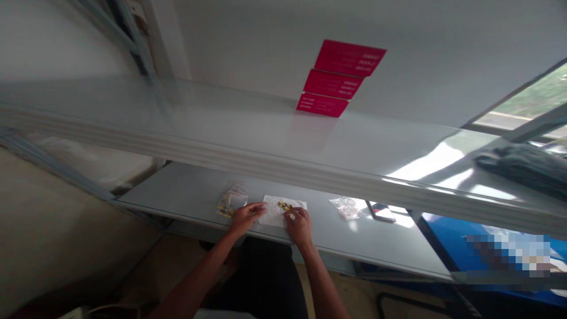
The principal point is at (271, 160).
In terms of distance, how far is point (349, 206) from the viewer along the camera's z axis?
577 millimetres

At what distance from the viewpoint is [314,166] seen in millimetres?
159

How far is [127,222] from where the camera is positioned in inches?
24.49

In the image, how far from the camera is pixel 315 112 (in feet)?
1.086

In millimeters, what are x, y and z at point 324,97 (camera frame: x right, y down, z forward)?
(116, -182, 307)

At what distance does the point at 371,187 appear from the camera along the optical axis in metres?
0.164

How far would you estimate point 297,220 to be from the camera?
440 mm

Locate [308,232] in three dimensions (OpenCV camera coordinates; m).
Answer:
(0.112, 0.286, 0.424)

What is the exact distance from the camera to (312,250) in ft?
1.289

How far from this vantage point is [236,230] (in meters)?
0.392

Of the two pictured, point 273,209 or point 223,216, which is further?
point 273,209

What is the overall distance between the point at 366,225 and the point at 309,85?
25.53 inches

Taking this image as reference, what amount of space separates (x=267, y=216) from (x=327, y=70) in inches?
21.64

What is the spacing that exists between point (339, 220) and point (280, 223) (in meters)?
0.230

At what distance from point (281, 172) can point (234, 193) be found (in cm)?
43.5

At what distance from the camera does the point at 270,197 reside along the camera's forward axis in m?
0.569

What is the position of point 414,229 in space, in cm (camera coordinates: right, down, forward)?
(55.7, 35.6, 54.7)

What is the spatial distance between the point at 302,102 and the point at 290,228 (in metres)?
0.479

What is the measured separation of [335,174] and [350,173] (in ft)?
0.050
